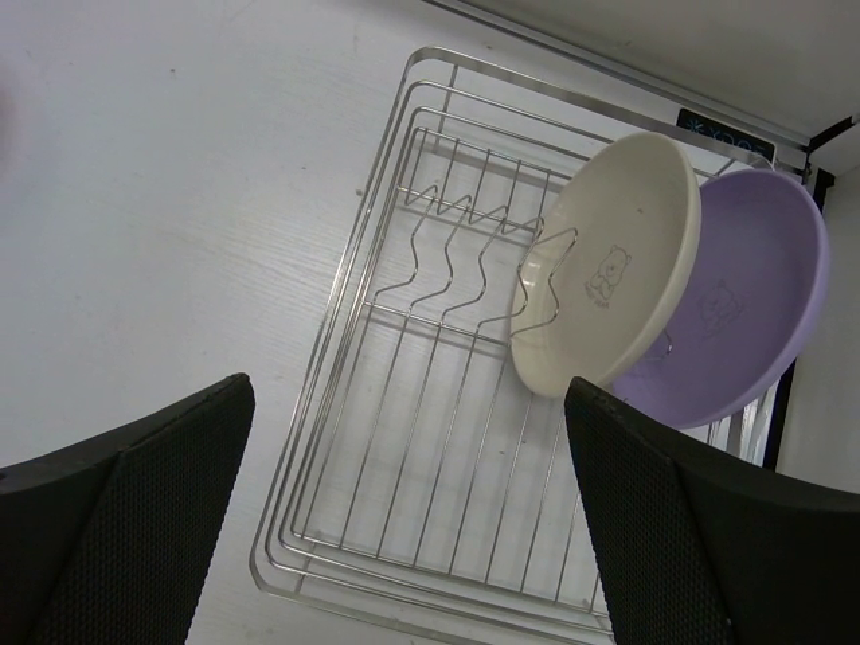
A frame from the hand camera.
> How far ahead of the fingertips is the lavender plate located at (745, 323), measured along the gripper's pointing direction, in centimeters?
15
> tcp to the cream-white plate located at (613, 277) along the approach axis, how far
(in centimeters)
19
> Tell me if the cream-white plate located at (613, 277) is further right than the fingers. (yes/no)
Yes
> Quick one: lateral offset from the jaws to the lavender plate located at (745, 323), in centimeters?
22 right
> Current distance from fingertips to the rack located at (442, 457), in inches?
12
